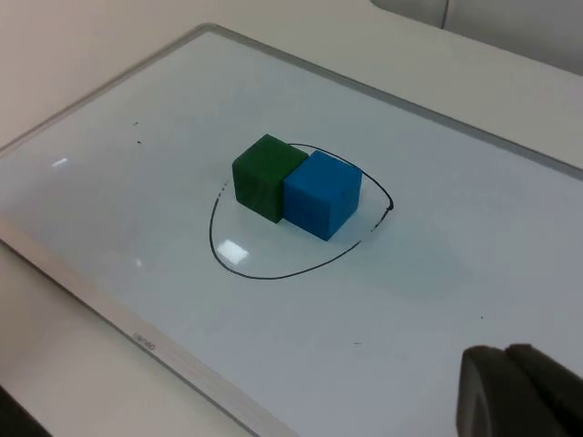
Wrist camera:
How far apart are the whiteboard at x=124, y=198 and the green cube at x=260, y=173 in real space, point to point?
About 14.4 centimeters

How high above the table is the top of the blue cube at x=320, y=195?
About 5.6 centimeters

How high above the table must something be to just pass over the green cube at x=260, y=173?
About 5.6 centimeters

